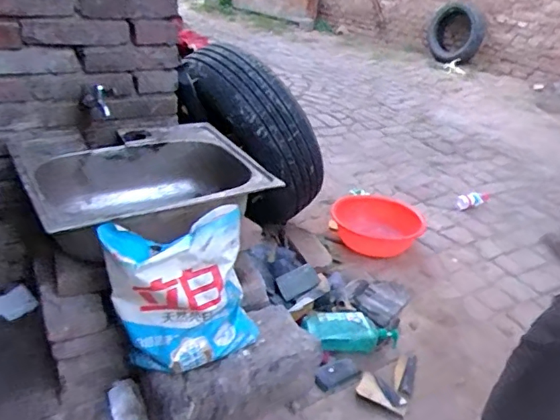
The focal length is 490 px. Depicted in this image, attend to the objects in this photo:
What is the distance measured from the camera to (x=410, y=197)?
235.3 cm

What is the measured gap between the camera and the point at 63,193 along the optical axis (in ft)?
4.22

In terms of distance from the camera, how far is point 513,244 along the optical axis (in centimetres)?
205.6

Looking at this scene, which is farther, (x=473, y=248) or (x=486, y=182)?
(x=486, y=182)

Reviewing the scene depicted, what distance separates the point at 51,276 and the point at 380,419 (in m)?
0.86

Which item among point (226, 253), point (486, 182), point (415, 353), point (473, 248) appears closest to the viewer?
point (226, 253)

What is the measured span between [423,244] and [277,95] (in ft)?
2.79

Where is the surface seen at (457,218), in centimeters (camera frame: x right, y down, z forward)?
(80.4, 3.8, 220.3)

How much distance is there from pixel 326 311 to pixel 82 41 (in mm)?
1016

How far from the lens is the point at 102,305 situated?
1.12m

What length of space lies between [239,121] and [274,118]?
108 millimetres

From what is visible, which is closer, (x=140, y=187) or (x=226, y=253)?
(x=226, y=253)

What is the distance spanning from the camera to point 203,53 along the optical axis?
1.69 metres

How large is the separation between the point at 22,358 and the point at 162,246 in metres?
0.58

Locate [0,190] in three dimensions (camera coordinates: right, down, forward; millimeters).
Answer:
(-731, -51, 1327)

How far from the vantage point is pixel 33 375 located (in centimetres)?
123.2

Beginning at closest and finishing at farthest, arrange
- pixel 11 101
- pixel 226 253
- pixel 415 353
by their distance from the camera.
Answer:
pixel 226 253 → pixel 11 101 → pixel 415 353

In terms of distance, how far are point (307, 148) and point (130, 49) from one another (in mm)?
592

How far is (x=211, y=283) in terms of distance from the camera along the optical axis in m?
1.02

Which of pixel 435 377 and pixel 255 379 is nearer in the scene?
pixel 255 379

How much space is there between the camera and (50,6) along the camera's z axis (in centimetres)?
130.1

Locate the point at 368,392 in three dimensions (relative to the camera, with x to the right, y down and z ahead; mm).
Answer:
(230, 472, 1268)

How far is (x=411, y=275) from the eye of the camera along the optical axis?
1.85 meters
